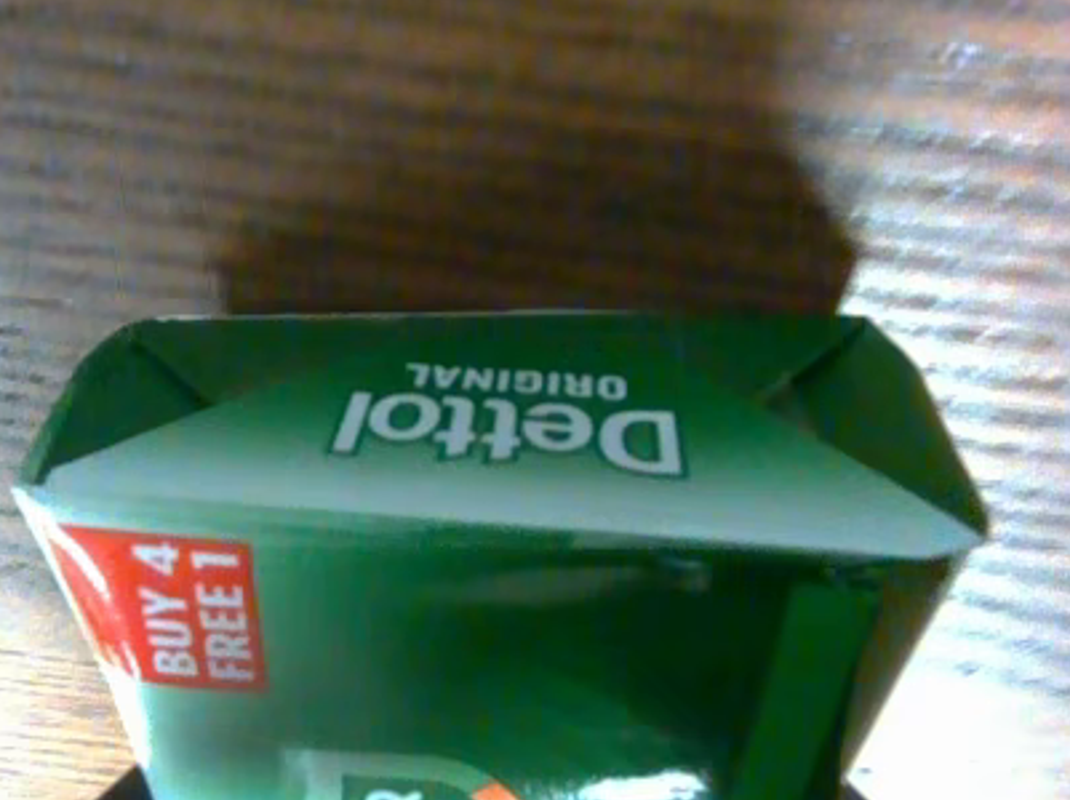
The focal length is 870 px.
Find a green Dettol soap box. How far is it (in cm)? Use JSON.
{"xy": [500, 566], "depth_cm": 4.9}
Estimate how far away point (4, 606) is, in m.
0.096
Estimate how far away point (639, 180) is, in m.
0.062
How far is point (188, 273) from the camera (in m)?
0.070
